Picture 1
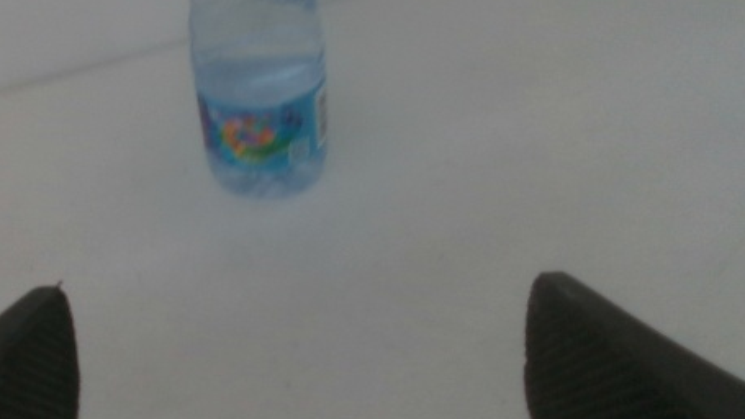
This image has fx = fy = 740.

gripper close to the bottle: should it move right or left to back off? right
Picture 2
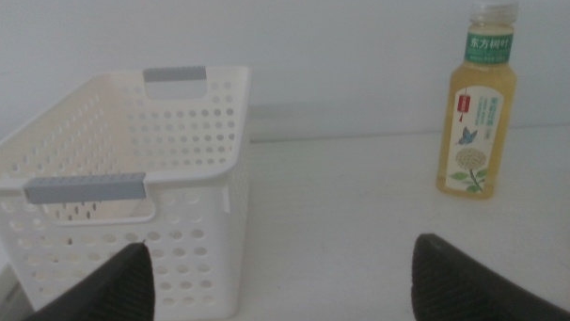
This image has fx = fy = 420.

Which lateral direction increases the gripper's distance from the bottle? left
